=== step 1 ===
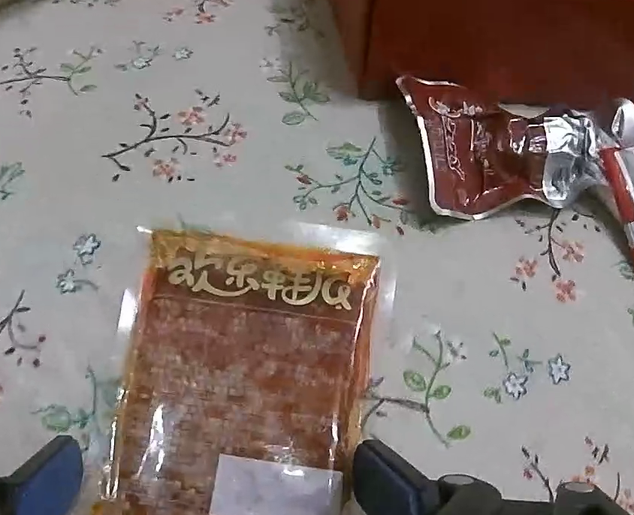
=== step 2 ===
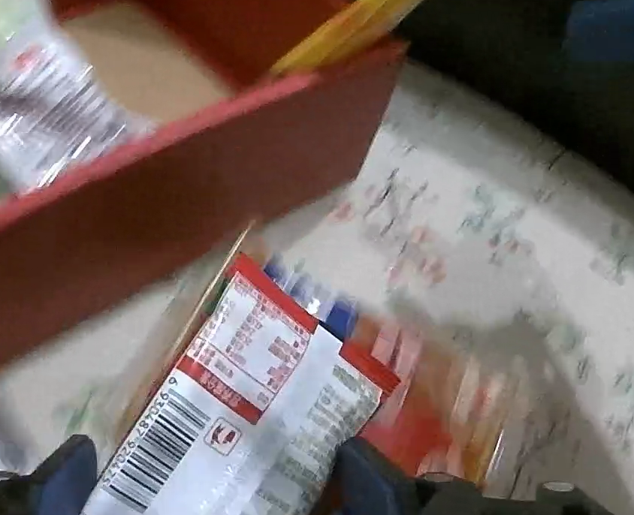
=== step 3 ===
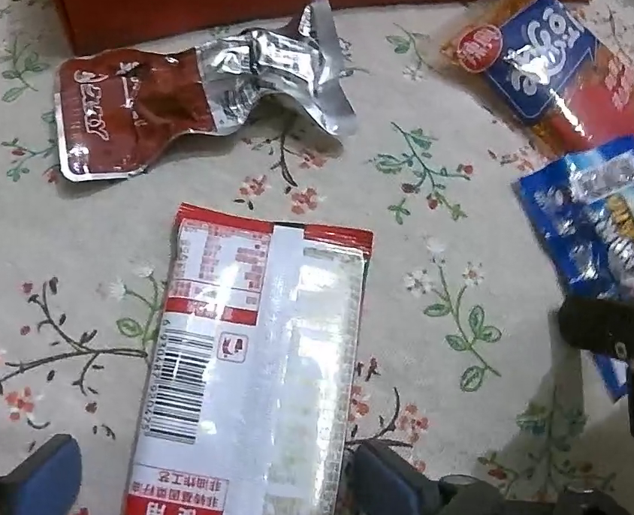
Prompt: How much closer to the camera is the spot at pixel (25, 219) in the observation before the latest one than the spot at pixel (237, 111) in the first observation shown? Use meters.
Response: 0.096

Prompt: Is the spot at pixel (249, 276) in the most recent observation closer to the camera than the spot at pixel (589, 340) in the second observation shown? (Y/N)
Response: Y

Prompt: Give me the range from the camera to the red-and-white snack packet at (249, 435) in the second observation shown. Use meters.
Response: 0.151

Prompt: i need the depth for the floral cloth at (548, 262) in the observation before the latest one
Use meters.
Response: 0.259

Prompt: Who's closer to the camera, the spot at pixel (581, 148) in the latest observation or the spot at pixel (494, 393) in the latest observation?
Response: spot at pixel (494, 393) in the latest observation

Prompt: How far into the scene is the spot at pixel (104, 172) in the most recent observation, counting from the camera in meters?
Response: 0.177

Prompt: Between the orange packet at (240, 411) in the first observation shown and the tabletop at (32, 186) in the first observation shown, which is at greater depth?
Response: tabletop

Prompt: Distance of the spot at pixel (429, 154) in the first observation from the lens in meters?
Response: 0.195

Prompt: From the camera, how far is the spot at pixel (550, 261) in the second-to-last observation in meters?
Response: 0.260

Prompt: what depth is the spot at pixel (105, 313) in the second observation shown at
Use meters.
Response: 0.187

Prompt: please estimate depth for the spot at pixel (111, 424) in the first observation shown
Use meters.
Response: 0.155

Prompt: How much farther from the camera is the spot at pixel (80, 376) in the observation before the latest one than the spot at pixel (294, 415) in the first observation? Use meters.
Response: 0.030

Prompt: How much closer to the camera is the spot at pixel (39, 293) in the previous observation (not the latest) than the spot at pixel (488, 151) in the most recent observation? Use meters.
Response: 0.062

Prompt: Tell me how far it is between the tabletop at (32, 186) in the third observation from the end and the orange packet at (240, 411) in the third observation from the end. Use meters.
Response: 0.123

